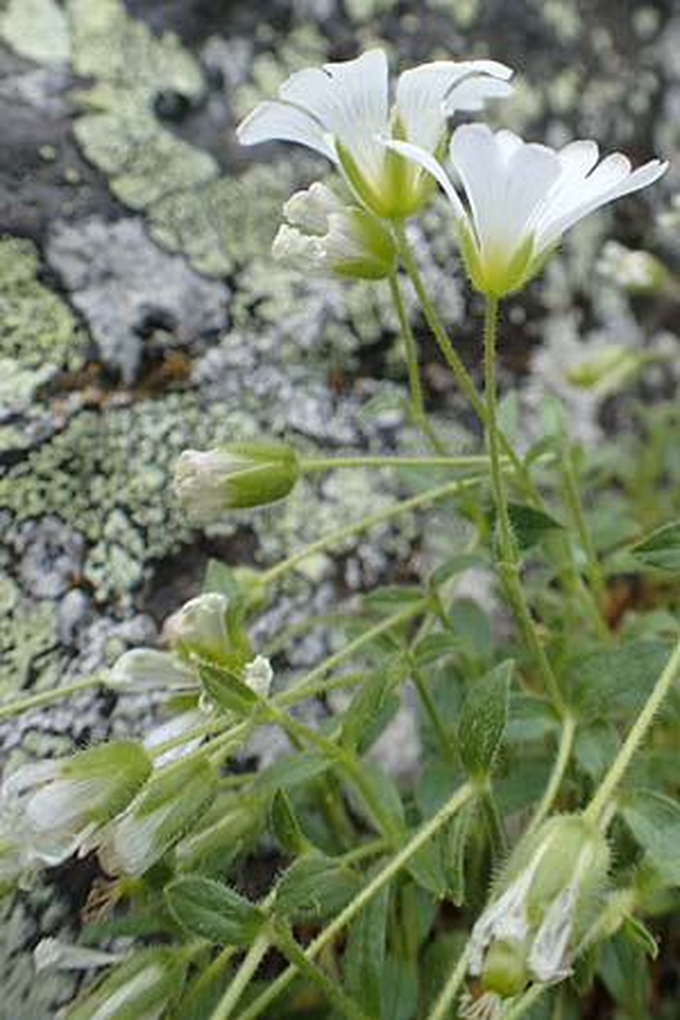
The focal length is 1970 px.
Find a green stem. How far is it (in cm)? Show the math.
Pixel: (504, 517)
Opposite edges: (490, 295), (558, 712)
Size in the image = √((558 - 490)² + (712 - 295)²) = 423 px
Actual size ≈ 4.4 cm
Distance = focal length · actual size / size in the image = 1970 · 4.4 / 423 = 20.5 cm
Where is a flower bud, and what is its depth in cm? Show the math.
Pixel: (540, 907)
Opposite edges: (490, 993), (588, 823)
Size in the image = √((588 - 490)² + (993 - 823)²) = 196 px
Actual size ≈ 1.8 cm
Distance = focal length · actual size / size in the image = 1970 · 1.8 / 196 = 18.1 cm
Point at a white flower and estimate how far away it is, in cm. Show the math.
Pixel: (524, 198)
Opposite edges: (454, 209), (665, 171)
Size in the image = √((665 - 454)² + (209 - 171)²) = 214 px
Actual size ≈ 2.1 cm
Distance = focal length · actual size / size in the image = 1970 · 2.1 / 214 = 19.3 cm
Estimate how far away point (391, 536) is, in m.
0.278
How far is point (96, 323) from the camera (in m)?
0.257
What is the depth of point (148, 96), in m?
0.281
